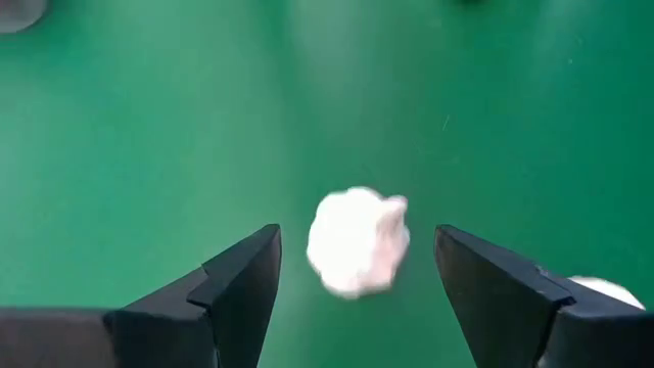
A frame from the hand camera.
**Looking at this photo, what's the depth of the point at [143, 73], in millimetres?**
267 millimetres

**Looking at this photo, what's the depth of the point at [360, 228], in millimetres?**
173 millimetres

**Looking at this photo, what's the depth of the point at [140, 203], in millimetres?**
224 millimetres

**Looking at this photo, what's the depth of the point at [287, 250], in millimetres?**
209 millimetres

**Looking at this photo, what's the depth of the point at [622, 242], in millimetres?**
205 millimetres

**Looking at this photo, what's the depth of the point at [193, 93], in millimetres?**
257 millimetres

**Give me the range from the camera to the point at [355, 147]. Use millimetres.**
235 millimetres

